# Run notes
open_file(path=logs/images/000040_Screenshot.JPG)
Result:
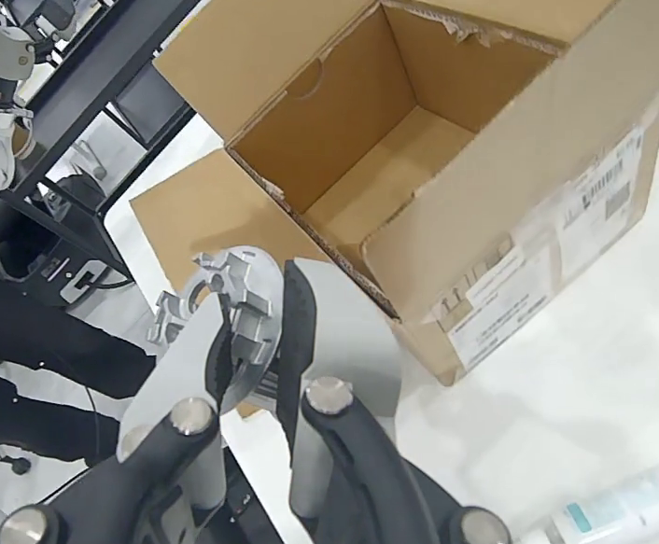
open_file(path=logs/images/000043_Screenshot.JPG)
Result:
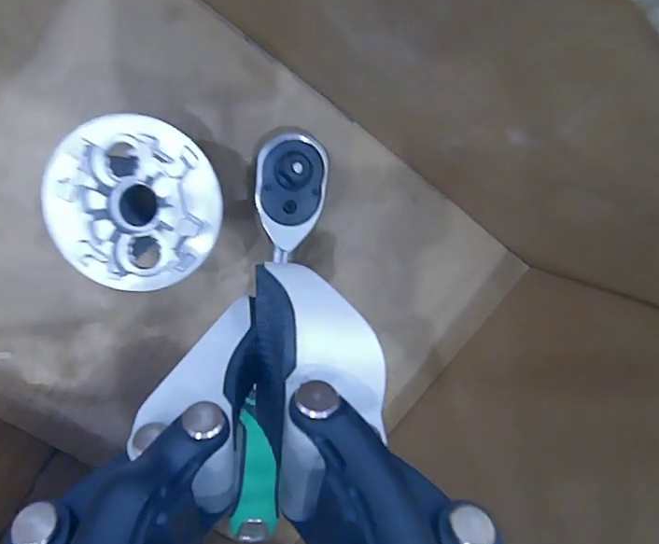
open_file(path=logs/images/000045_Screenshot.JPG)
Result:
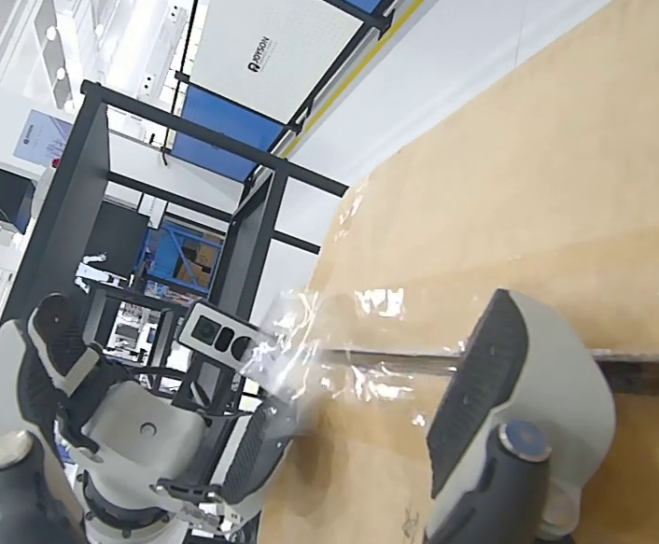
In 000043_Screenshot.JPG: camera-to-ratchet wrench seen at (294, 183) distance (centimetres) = 16.7
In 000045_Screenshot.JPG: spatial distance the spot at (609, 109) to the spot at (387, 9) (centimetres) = 280.8
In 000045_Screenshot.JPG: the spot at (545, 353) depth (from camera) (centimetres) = 8.3
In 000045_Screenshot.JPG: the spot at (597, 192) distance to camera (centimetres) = 10.9
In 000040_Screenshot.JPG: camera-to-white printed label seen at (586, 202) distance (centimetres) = 34.1
